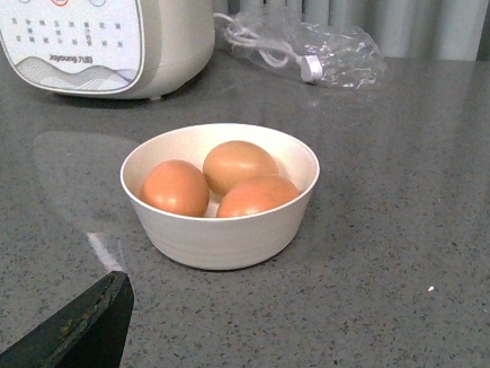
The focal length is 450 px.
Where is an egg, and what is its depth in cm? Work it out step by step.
Pixel: (175, 187)
Endpoints: (145, 178), (208, 194)
Span in the image = √((208 − 145)² + (194 − 178)²) = 65 px
Actual span ≈ 3.9 cm
Depth = focal length × actual span ÷ span in the image = 450 × 3.9 ÷ 65 = 27.0 cm
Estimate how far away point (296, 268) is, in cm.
26.2
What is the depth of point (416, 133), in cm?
43.2
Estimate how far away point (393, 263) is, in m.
0.267
